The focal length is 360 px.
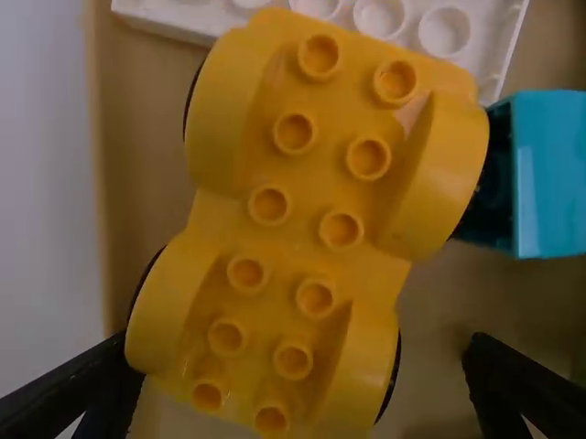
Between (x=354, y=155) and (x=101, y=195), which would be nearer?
(x=354, y=155)

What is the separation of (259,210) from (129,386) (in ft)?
0.190

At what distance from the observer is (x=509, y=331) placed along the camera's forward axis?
0.102m

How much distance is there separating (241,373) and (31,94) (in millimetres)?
103

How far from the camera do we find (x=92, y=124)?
94 millimetres

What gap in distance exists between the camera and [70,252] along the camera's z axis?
0.357 ft

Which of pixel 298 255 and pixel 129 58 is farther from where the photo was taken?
pixel 129 58

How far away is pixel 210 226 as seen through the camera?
71mm

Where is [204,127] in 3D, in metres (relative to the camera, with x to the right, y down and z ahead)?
(-0.017, -0.017, 0.062)

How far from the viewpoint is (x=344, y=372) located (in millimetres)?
64

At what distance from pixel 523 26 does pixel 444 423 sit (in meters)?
0.114

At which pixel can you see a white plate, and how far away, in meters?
(376, 20), 0.087 meters

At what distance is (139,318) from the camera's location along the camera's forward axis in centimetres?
6.7

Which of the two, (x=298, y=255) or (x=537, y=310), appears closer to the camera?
(x=298, y=255)

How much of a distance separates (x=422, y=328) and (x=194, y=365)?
0.213 ft

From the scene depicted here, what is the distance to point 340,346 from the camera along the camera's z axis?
0.066 metres

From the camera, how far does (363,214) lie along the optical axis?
6.8 centimetres

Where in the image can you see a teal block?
(550, 174)

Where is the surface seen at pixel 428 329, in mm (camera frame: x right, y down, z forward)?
(37, 31, 104)
